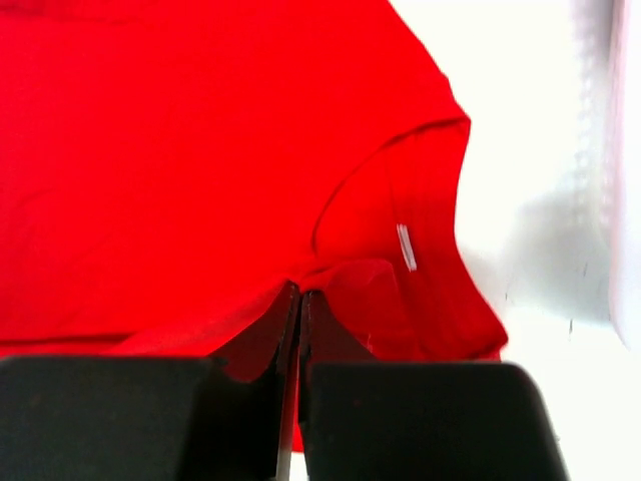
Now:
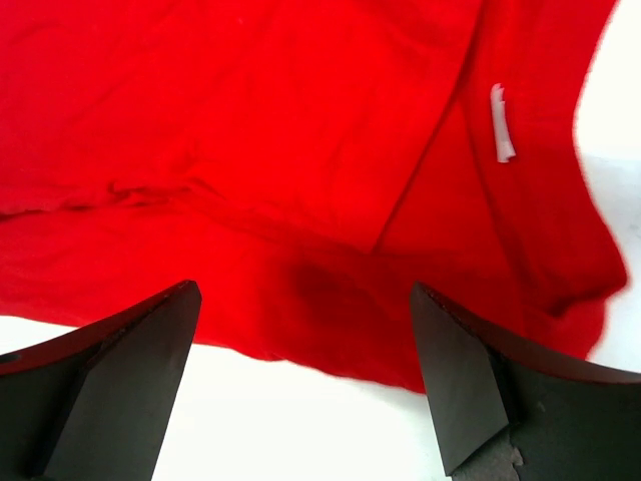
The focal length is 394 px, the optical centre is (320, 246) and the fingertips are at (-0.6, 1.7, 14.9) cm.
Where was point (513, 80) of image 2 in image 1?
[408, 215]
